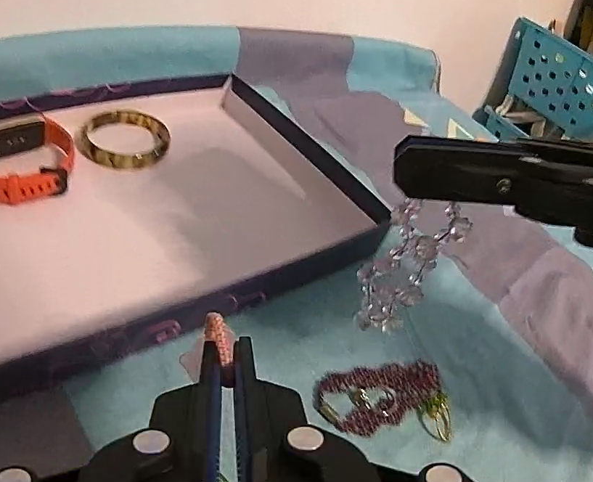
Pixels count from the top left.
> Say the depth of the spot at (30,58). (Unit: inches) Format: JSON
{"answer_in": 11.1}
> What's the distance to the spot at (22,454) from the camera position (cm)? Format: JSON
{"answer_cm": 13.2}
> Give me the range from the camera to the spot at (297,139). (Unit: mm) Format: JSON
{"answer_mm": 312}
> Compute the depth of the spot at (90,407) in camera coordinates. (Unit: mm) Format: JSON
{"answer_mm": 158}
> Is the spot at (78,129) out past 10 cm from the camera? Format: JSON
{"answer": true}
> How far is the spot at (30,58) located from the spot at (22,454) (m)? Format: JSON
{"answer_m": 0.292}
